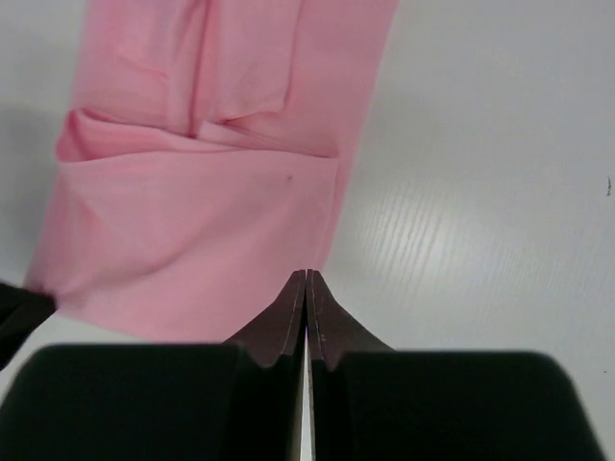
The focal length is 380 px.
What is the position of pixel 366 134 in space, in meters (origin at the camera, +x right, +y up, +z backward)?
(0.045, 0.075, -0.283)

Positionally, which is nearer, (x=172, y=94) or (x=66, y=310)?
(x=172, y=94)

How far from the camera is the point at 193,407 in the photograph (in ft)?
0.098

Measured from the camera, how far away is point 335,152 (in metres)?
0.288

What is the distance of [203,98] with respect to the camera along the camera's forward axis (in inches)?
11.30

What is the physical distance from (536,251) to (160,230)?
0.951ft

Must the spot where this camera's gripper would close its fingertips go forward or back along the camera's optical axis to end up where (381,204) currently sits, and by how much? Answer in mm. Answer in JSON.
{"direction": "forward", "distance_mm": 136}

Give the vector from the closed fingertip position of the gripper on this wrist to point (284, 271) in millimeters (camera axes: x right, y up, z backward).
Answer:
(-16, -12, -150)

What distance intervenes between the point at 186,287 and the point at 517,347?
0.869ft

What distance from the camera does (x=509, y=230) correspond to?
278 millimetres

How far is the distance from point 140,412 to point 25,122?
0.364 meters

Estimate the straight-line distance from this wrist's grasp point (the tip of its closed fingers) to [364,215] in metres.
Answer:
0.150

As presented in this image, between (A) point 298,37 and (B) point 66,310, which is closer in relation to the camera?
(A) point 298,37

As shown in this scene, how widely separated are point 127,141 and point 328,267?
186 millimetres

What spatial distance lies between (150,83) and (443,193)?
239mm

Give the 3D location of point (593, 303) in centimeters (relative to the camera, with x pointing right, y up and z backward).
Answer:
(21.8, -5.2, -28.0)

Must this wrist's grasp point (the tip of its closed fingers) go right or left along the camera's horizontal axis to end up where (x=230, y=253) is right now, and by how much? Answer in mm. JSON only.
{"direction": "left", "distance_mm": 60}

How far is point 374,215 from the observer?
0.287 metres

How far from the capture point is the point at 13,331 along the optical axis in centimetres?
25.8

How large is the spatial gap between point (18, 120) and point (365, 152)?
0.282 metres

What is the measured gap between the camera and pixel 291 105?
0.288 m

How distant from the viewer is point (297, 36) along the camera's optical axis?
0.280 meters

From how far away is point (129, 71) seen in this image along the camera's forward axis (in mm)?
289

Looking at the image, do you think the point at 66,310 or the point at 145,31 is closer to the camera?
the point at 145,31

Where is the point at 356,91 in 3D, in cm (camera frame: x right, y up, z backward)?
(3.8, 10.8, -28.2)
